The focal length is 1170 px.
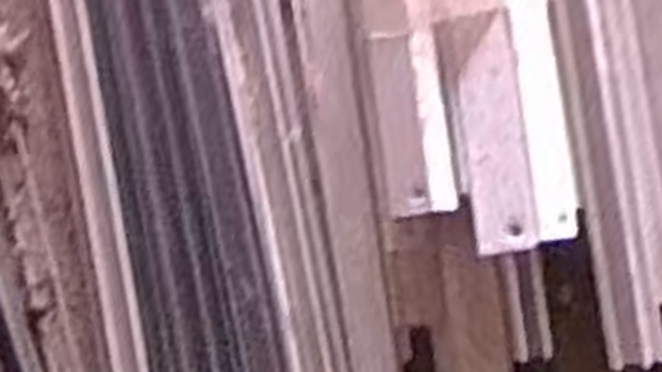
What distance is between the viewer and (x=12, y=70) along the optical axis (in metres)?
0.745

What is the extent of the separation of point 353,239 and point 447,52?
14.6 centimetres

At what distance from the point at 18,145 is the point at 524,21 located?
0.322 m

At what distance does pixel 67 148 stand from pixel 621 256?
34.4 cm

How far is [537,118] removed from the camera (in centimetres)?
65.0

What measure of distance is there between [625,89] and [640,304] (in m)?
0.120

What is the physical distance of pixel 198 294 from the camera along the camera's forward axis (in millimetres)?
710

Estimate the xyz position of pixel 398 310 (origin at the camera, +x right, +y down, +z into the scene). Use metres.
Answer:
(0.041, 0.077, 0.723)

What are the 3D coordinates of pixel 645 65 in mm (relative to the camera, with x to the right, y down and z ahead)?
(173, -66, 679)

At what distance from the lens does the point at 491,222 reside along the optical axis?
0.635m

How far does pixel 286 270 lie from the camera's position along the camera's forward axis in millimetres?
718

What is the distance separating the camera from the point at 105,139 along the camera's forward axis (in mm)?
719

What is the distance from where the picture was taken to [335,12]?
0.747 m

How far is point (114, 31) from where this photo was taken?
0.722 meters

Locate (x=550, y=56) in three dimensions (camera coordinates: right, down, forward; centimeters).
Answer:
(11.8, -6.9, 66.0)

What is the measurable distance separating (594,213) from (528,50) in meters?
0.097

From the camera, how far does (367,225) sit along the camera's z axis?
73.1 cm

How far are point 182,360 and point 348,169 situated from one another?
0.519 ft
